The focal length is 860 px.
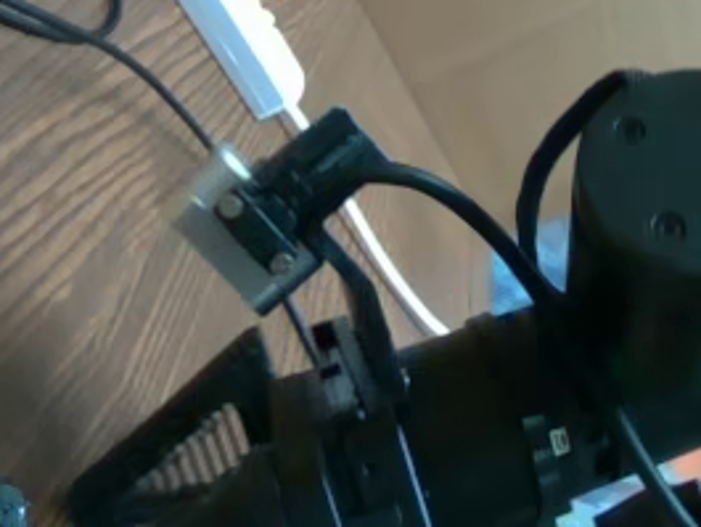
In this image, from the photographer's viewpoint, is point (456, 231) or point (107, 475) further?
point (456, 231)

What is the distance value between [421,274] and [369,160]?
523 millimetres

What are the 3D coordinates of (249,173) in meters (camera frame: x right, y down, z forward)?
(-0.024, -0.022, 0.211)

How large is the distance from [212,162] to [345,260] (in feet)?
0.13

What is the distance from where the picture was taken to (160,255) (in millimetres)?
389

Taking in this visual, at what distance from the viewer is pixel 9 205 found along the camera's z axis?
0.32 meters

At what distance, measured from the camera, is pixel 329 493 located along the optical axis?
175 millimetres

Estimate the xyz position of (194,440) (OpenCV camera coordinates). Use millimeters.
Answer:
(-49, 56, 286)

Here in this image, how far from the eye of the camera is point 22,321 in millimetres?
303

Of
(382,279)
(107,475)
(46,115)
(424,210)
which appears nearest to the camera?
(107,475)

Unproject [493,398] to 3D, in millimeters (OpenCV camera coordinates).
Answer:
(38, 35, 223)

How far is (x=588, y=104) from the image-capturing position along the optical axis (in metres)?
0.19

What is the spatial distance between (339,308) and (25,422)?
10.65 inches

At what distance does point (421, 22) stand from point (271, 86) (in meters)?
0.43

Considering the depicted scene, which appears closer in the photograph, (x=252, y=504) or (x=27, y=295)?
(x=252, y=504)

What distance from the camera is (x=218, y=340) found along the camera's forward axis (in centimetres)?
40.5

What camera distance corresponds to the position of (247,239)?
21.0 cm

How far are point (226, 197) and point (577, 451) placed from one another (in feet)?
0.36

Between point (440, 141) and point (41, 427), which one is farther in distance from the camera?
point (440, 141)

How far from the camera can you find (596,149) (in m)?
0.18

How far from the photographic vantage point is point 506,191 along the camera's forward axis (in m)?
1.00

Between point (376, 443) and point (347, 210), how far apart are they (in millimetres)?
419

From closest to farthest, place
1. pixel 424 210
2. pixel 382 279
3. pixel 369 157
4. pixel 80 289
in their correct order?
pixel 369 157 → pixel 80 289 → pixel 382 279 → pixel 424 210
